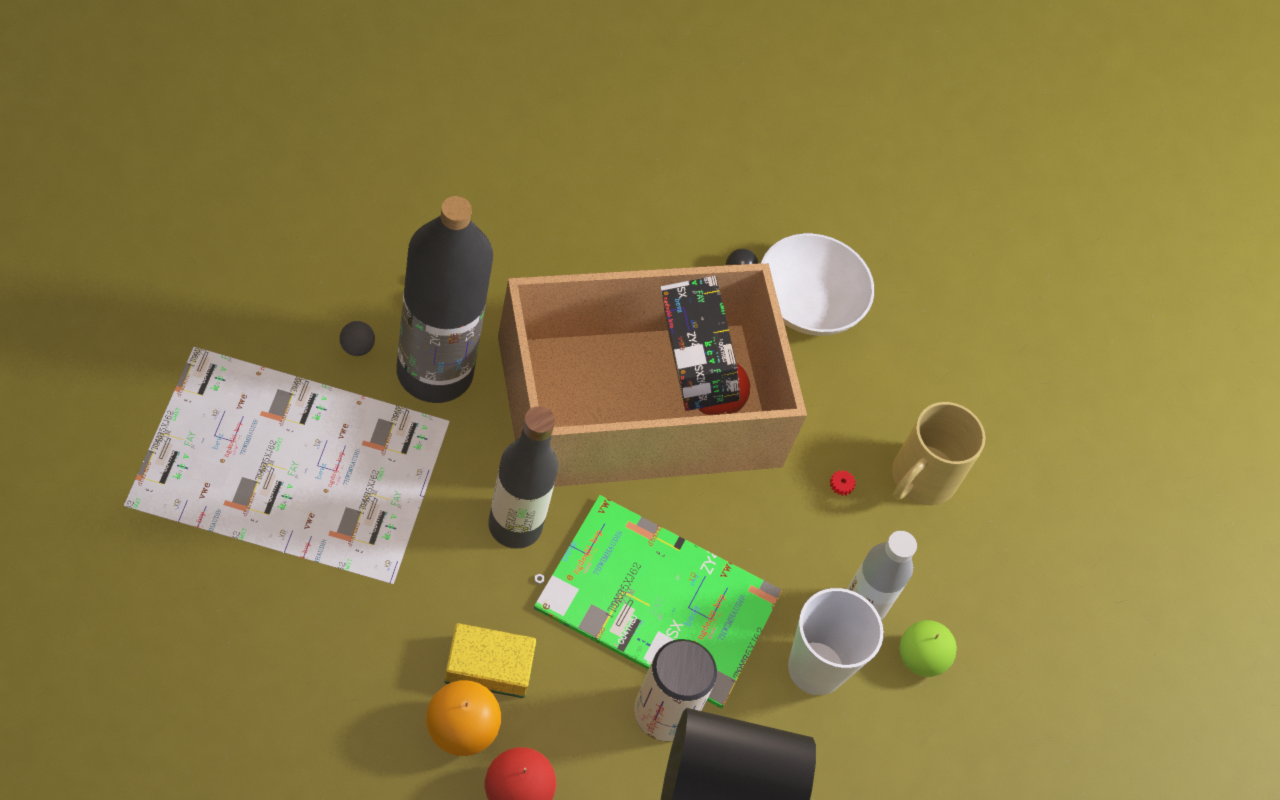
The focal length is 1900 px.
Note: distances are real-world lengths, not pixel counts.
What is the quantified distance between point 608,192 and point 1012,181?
1.736ft

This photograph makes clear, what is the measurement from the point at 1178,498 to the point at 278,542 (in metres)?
1.04

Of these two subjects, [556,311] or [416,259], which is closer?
[416,259]

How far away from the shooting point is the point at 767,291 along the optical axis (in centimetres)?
214.6

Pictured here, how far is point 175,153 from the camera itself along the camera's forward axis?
7.398 ft

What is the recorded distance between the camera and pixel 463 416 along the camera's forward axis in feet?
7.01

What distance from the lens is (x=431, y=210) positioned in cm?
227.3

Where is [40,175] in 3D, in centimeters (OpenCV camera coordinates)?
(-69.6, -26.0, 220.9)

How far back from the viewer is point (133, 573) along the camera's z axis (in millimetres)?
1979

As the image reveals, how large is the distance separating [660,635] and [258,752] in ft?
1.43

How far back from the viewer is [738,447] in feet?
6.91

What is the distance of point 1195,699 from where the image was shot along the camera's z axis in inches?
82.87

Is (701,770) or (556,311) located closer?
(701,770)

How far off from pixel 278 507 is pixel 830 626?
605mm

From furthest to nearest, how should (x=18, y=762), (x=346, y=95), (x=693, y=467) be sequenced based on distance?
(x=346, y=95), (x=693, y=467), (x=18, y=762)

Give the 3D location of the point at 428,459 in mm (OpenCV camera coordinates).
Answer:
(-234, 66, 2102)

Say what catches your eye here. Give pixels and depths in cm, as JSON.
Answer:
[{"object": "gear", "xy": [839, 482], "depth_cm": 216.1}, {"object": "ball", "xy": [357, 338], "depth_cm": 212.3}]

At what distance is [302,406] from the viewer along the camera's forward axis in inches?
83.08
